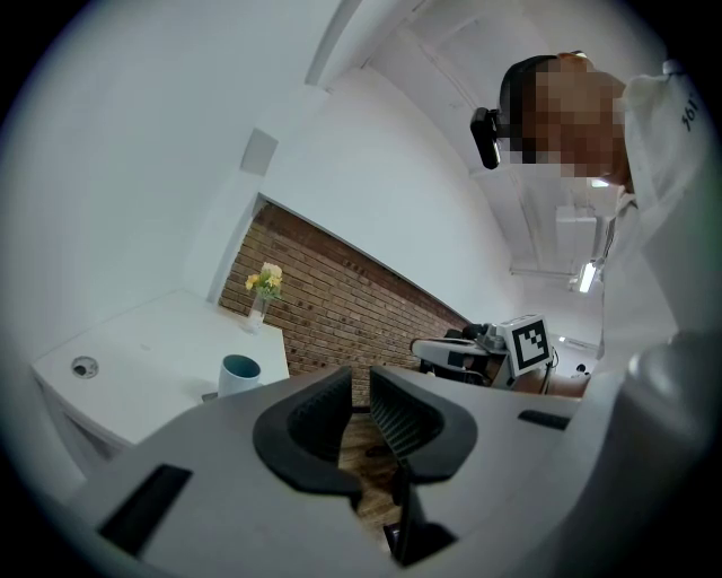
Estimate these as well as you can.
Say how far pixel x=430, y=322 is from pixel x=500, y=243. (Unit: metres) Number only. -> 1.86
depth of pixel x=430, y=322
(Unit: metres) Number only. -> 1.82
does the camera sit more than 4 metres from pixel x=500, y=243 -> Nope
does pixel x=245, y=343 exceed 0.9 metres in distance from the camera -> Nope
